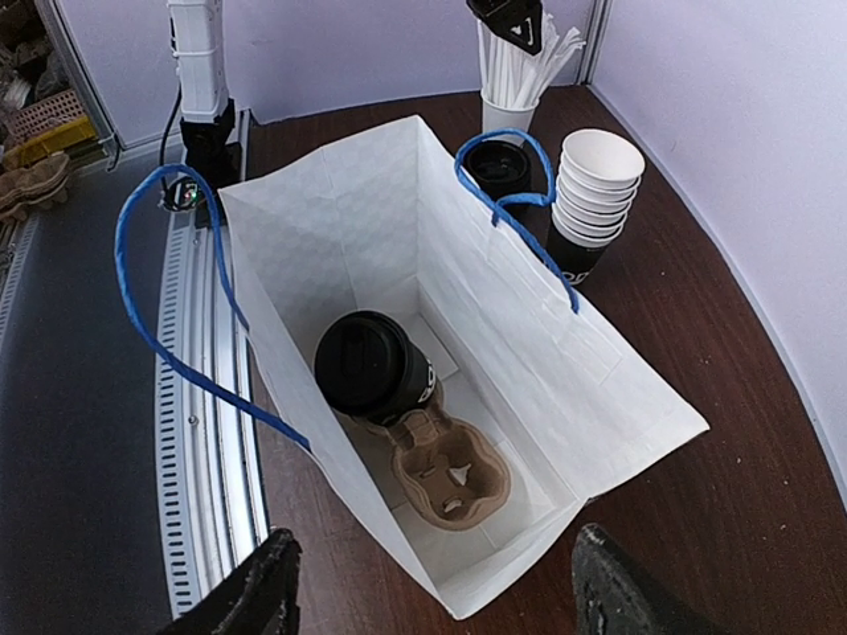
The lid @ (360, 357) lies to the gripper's left.
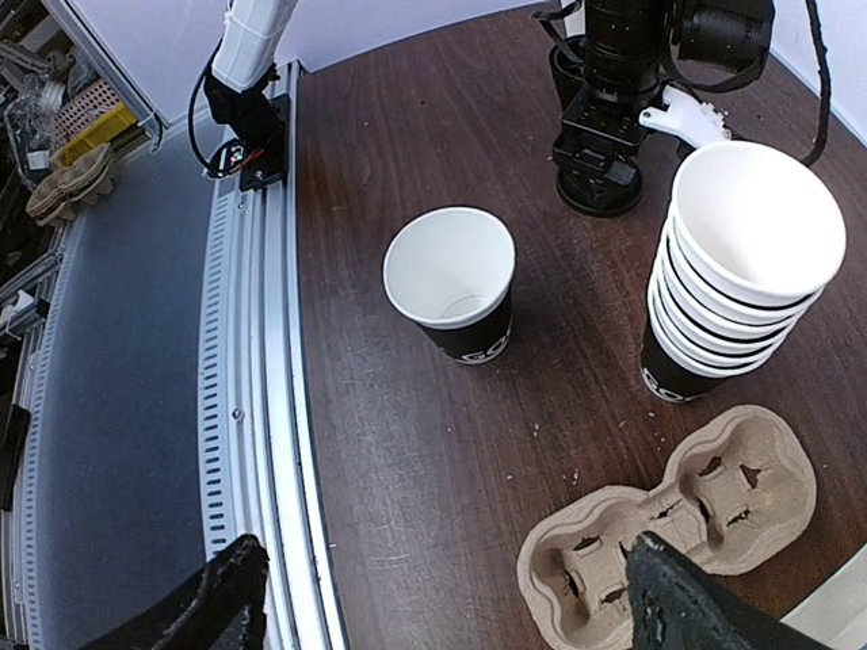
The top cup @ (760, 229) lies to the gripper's right.
